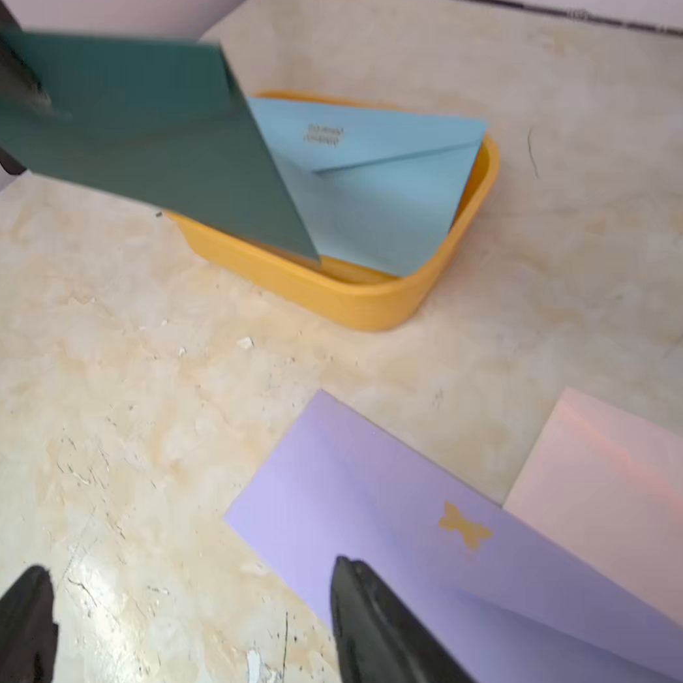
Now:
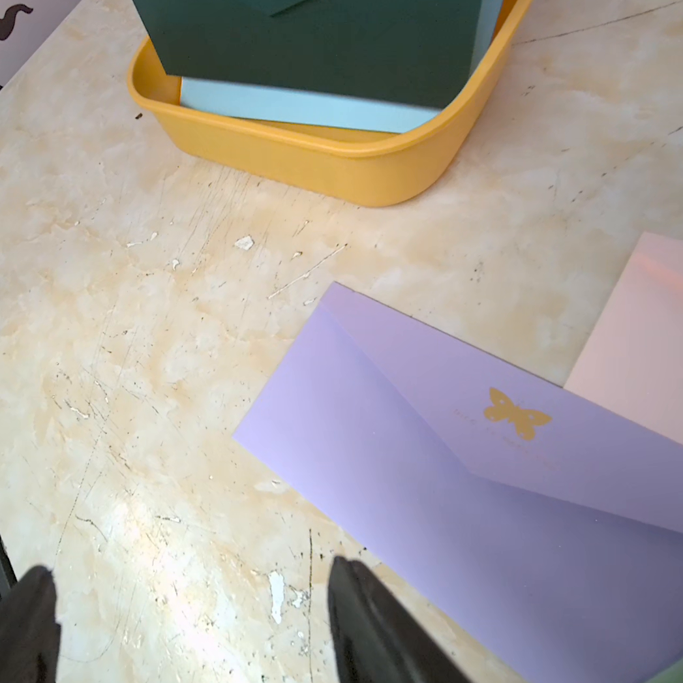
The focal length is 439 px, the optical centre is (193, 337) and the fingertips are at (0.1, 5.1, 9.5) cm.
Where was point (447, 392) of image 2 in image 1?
[409, 501]
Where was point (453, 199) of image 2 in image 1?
[421, 334]
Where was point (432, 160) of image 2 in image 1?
[407, 302]
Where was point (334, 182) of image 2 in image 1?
[327, 307]
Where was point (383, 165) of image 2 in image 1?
[368, 302]
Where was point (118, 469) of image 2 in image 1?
[113, 537]
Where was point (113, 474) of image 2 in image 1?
[108, 541]
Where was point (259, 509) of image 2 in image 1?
[242, 588]
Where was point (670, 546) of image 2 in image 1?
[580, 657]
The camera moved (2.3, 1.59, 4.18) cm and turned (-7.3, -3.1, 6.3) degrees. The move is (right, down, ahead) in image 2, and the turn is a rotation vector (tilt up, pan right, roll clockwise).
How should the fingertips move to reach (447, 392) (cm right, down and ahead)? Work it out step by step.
Match in image 1: (409, 501)
Lens distortion: small, but non-square pixels can throw off triangulation
Depth by eye: about 22.7 cm
Right of the camera: about 13.2 cm
Down from the camera: about 2.7 cm
From the fingertips = (right, down, depth) - fingertips = (13.2, 2.7, 22.7) - (0.1, 5.1, 9.5) = (13.1, -2.4, 13.2) cm
Would the fingertips close on that exact spot? no
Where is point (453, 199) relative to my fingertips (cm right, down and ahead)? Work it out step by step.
Match in image 1: (421, 334)
Lens distortion: small, but non-square pixels can throw off triangulation
Depth by eye: about 26.3 cm
Right of the camera: about 15.6 cm
Down from the camera: about -7.7 cm
From the fingertips = (right, down, depth) - fingertips = (15.6, -7.7, 26.3) - (0.1, 5.1, 9.5) = (15.5, -12.8, 16.8) cm
Would the fingertips close on that exact spot? no
